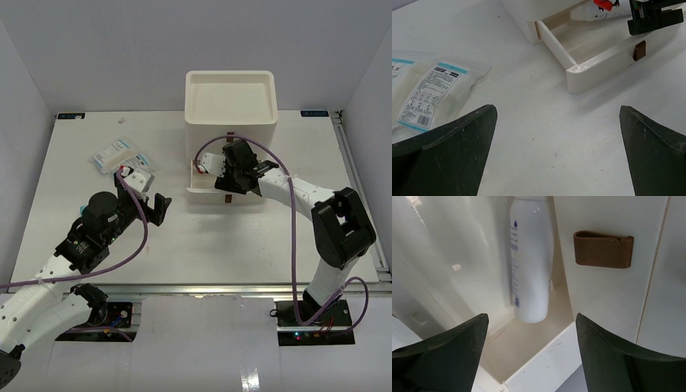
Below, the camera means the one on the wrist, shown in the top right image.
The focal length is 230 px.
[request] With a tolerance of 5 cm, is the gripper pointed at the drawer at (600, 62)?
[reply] No
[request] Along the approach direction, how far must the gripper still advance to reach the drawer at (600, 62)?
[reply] About 17 cm
